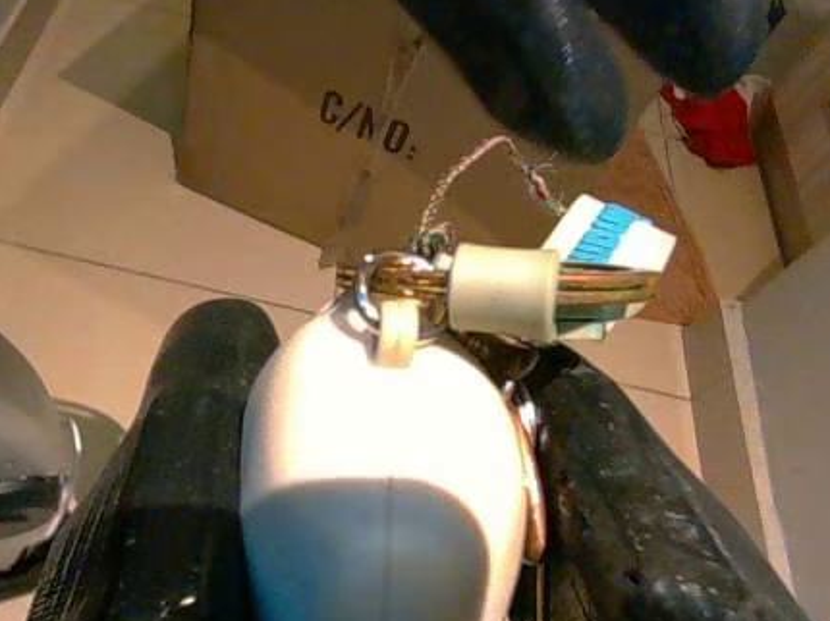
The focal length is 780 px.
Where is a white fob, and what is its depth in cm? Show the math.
Pixel: (385, 506)
Endpoints: (244, 527), (524, 527)
Apparent span = 524 − 244 = 280 px
Physical span ≈ 2.4 cm
Distance from the camera = focal length × physical span / apparent span = 780 × 2.4 / 280 = 6.7 cm
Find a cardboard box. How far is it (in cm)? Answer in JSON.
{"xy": [329, 118], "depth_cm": 89.3}
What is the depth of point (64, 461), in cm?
47.5
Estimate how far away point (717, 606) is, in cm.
5.7
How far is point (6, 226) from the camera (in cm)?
100.4
